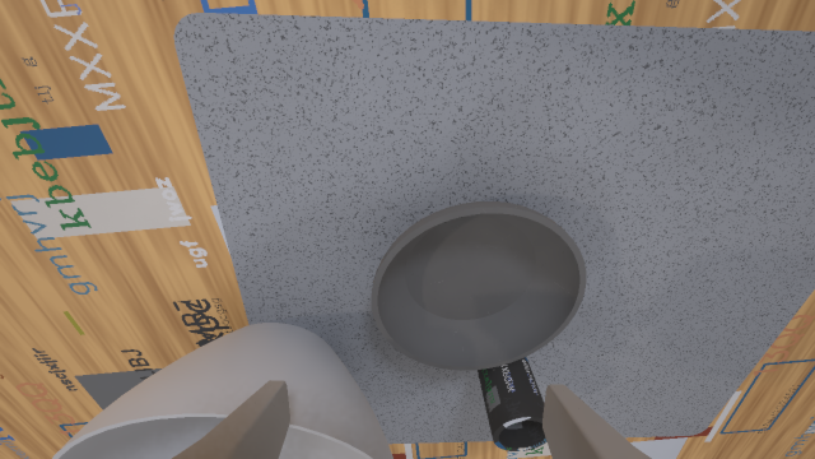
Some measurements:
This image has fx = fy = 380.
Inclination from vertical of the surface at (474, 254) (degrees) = 90
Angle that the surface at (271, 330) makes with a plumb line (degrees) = 33
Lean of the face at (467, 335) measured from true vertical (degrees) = 44
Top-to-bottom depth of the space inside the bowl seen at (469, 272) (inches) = 0.8
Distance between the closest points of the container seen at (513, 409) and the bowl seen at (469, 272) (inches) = 0.2
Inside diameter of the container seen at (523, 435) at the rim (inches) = 1.0
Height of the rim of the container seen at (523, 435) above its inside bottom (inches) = 2.0
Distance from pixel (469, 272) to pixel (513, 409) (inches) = 2.9
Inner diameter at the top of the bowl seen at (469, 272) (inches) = 3.8
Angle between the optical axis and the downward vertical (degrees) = 32
